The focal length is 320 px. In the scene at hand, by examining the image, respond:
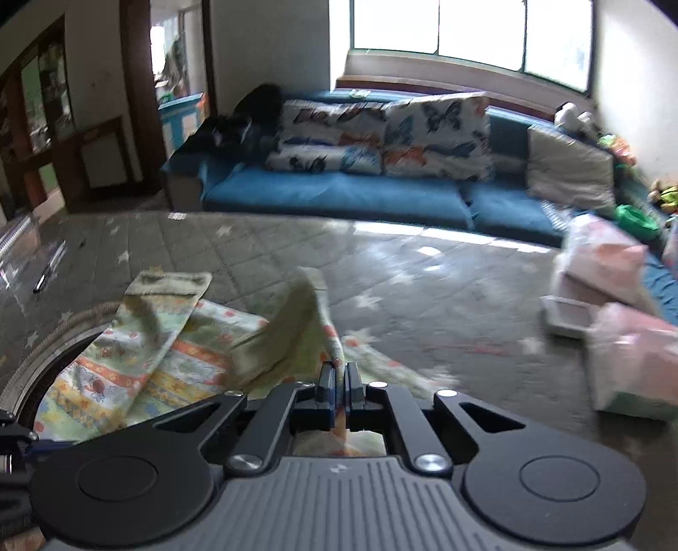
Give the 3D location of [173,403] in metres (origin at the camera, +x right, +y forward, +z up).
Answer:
(-0.123, 0.199, -0.094)

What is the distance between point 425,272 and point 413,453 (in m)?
0.278

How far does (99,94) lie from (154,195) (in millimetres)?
1100

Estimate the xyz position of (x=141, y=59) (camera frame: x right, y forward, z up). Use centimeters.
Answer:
(-150.5, 166.0, 169.4)

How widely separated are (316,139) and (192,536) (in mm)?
1711

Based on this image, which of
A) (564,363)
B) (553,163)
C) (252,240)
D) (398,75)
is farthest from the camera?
(398,75)

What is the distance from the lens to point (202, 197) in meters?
1.227

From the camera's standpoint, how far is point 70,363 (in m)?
0.206

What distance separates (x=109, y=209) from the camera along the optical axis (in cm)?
214.1

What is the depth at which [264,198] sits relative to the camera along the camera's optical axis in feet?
4.068

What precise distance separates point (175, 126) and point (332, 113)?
208.4 cm

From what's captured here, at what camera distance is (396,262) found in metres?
0.336

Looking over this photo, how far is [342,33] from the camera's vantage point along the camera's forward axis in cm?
172.8

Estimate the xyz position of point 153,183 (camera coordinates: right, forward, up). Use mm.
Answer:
(-1531, 2226, 786)

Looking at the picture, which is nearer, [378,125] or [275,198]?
[275,198]

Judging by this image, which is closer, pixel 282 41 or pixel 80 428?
pixel 80 428

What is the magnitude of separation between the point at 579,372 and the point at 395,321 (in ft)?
0.587

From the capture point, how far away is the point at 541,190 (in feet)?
4.491

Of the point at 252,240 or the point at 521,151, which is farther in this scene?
the point at 521,151

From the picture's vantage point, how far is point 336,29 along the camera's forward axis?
1.571m

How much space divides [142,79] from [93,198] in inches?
50.96

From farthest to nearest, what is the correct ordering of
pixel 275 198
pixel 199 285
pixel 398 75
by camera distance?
pixel 398 75
pixel 275 198
pixel 199 285

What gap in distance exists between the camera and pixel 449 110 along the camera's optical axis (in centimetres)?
140.6
